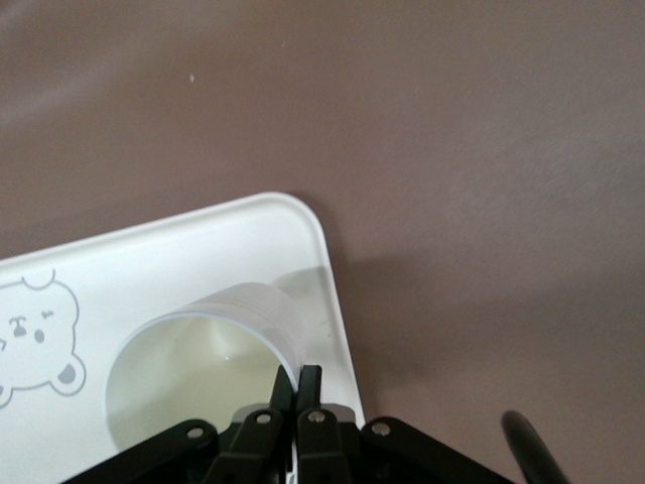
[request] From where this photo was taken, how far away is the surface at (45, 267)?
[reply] About 27.7 cm.
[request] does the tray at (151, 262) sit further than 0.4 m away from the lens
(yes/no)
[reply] no
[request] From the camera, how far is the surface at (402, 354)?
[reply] It's 23.8 cm away.
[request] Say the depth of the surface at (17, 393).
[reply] It's 28.4 cm away.
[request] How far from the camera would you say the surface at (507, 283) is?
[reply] Approximately 22.7 cm.
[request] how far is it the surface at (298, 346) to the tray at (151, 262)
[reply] Straight line: 14.1 cm.
